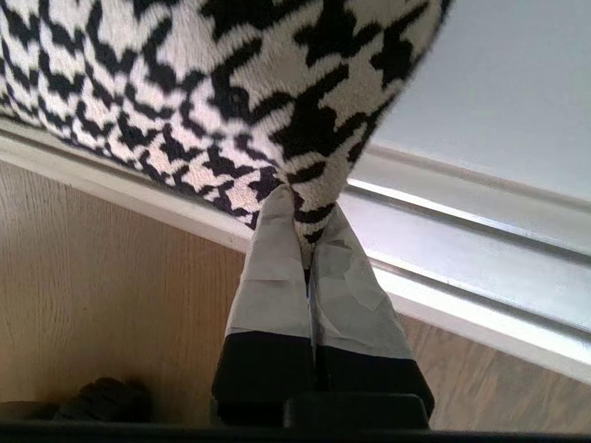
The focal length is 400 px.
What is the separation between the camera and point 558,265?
8.38 inches

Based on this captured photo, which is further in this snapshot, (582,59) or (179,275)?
(179,275)

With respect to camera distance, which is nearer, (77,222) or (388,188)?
(388,188)

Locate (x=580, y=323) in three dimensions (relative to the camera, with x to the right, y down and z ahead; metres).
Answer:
(0.150, 0.054, 0.221)

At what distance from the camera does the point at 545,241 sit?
210mm

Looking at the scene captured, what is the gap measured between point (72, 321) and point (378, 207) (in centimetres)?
42.6

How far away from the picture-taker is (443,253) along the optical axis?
0.754 feet

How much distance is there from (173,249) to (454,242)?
25.9cm

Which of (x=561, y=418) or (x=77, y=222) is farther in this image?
(x=77, y=222)

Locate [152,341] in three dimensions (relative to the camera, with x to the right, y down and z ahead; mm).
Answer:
(-162, 135, 436)

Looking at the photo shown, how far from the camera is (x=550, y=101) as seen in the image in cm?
17.9

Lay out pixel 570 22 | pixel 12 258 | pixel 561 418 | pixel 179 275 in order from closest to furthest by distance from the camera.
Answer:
pixel 570 22 → pixel 561 418 → pixel 179 275 → pixel 12 258

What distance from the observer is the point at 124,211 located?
385 mm

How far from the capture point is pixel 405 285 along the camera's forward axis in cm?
24.5

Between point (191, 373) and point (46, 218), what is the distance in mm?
239

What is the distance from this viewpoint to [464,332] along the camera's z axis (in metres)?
0.249

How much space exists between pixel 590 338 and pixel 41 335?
578mm

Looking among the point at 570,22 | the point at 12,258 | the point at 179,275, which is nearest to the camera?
the point at 570,22

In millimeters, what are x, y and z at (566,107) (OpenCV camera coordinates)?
(115, -49, 179)

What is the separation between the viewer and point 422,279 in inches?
9.46

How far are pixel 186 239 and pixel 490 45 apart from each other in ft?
0.937

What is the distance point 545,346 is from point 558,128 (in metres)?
0.124

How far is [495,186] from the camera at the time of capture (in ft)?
0.674
